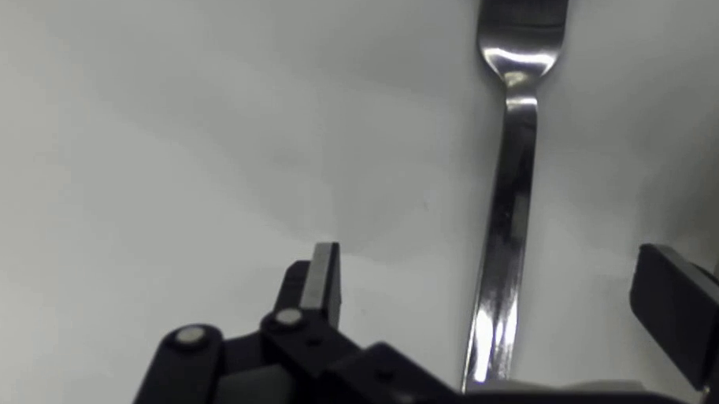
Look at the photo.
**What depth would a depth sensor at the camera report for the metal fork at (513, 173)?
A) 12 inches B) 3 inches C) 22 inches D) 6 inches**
D)

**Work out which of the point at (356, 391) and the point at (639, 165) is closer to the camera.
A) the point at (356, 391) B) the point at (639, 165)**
A)

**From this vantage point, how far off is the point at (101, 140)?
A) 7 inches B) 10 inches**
A)

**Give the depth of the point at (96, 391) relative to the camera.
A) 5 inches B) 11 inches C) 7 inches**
C)

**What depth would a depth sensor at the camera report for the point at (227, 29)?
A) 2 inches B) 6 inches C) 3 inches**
B)

